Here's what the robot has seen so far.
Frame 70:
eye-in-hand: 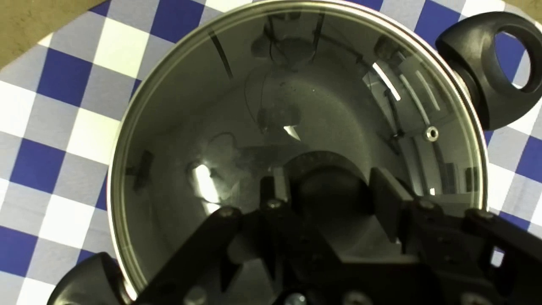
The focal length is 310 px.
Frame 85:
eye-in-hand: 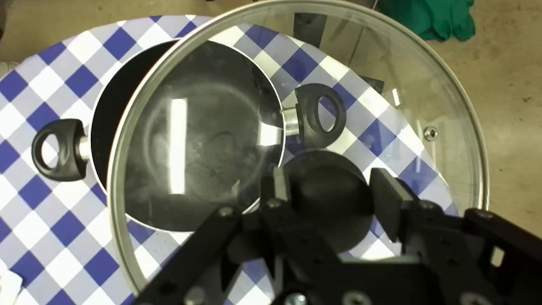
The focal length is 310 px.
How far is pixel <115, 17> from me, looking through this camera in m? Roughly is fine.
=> 1.33
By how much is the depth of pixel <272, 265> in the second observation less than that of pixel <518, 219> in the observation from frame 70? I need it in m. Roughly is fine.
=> 0.22
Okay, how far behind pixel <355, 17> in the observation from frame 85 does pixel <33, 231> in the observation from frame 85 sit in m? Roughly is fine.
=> 0.28
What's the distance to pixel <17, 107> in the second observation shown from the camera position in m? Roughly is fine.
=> 0.51
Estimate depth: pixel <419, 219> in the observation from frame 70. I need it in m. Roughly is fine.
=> 0.11
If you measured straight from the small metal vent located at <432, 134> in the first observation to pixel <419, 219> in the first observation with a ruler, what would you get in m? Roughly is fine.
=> 0.14
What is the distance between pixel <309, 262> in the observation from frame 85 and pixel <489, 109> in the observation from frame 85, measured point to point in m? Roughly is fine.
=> 1.42
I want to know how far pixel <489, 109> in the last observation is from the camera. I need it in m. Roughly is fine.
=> 1.21
